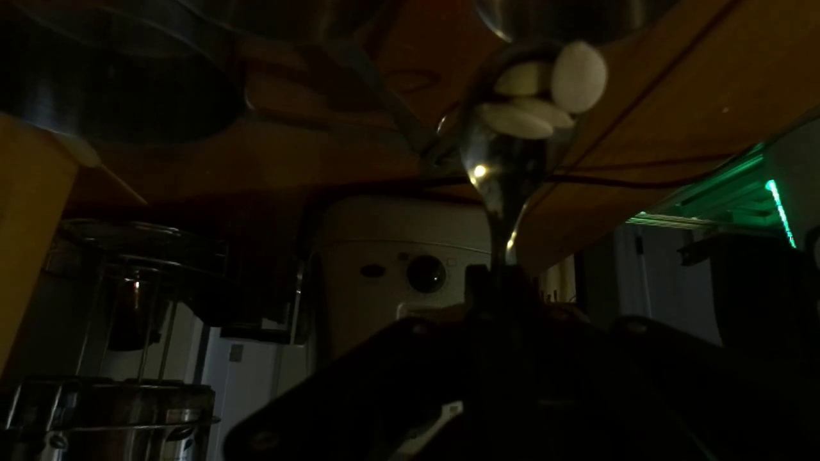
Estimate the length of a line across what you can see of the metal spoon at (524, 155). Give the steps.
Physical span ≈ 3.2 cm
Endpoints: (463, 165), (569, 148)
Apparent span = √((569 − 463)² + (165 − 148)²) = 107 px
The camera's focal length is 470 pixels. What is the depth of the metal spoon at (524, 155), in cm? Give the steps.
Depth = focal length × physical span / apparent span = 470 × 3.2 / 107 = 14.1 cm
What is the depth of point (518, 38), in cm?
14.4
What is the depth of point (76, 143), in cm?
28.3
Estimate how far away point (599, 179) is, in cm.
28.3
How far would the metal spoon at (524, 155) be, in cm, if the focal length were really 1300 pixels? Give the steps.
Depth = focal length × physical span / apparent span = 1300 × 3.2 / 107 = 38.9 cm
